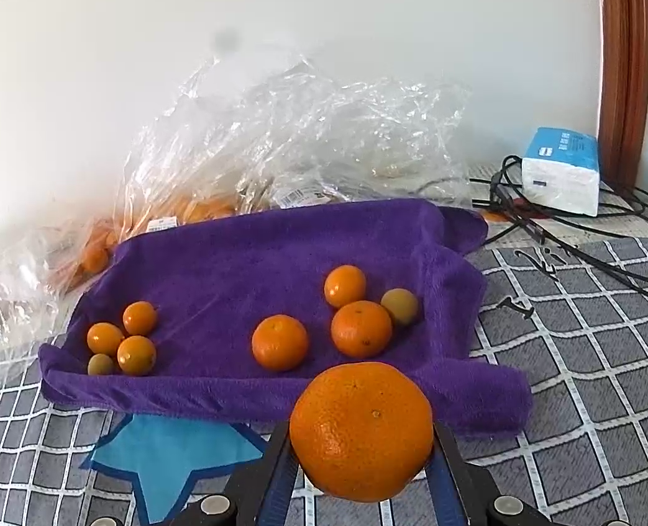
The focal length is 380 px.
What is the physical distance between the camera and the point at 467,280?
0.836ft

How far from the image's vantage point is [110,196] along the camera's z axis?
525mm

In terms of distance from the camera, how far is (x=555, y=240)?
320mm

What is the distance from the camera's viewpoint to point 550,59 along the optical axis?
0.41 meters

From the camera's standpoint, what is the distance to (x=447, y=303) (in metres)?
0.24

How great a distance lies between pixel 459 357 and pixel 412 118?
0.853 feet

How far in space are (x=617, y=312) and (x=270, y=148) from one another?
0.40 metres

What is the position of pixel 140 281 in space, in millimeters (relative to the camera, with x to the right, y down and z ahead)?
(-202, 13, 387)

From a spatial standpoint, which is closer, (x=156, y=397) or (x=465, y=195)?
(x=156, y=397)

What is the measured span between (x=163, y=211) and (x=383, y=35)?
1.140ft

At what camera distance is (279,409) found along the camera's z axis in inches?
8.56

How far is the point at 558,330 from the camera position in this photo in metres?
0.23

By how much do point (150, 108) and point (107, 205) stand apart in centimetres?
16.9

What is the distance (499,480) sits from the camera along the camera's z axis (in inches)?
6.51

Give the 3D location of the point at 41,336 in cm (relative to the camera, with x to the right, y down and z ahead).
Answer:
(-33.8, 6.6, 35.8)

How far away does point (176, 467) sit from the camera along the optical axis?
8.58 inches

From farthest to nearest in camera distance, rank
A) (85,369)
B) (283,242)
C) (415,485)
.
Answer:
(283,242) > (85,369) > (415,485)

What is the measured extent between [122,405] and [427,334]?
9.26 inches

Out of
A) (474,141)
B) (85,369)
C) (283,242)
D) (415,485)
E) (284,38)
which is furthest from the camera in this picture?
(474,141)

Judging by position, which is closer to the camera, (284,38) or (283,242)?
(283,242)

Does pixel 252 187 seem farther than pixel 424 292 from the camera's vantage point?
Yes

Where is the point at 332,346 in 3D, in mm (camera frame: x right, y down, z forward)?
(6, 59, 267)

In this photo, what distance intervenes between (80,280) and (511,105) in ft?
2.06
